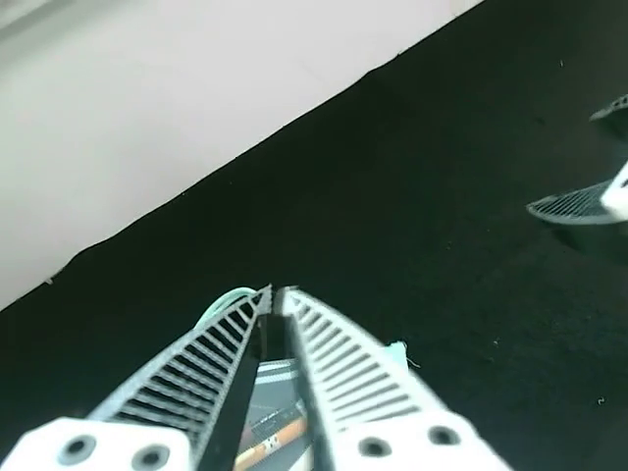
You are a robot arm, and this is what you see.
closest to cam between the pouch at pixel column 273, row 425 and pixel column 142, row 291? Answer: The pouch at pixel column 273, row 425
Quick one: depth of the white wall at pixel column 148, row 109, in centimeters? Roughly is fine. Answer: 47 cm
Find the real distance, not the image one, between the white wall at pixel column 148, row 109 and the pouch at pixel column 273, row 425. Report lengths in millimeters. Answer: 341 mm
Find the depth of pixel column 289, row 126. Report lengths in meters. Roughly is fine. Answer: 0.58 m
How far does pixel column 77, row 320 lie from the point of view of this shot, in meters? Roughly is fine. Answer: 0.50 m
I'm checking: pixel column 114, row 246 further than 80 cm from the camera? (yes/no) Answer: No
